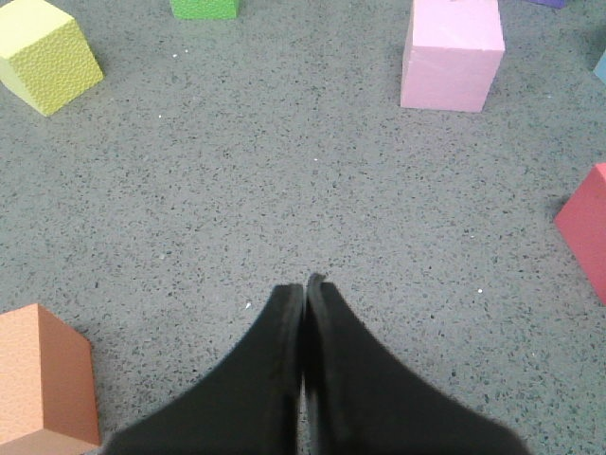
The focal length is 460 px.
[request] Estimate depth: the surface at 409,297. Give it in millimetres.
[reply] around 284 mm
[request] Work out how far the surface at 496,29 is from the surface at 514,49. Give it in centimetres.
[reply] around 9.2 cm
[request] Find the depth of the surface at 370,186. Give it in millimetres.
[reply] around 331 mm
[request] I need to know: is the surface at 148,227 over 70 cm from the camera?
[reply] no
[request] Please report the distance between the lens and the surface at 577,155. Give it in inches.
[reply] around 13.3 in
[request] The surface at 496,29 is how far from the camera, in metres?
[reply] around 0.328 m
